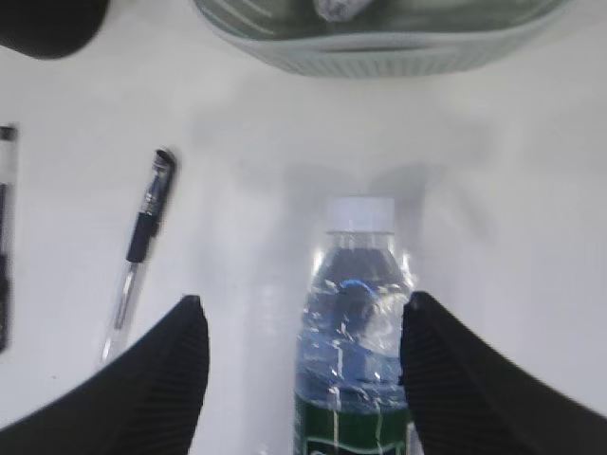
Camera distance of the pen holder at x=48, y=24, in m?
About 0.264 m
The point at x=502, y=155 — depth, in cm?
About 23.8 cm
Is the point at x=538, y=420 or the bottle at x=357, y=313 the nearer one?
The point at x=538, y=420
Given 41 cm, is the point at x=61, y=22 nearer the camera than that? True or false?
True
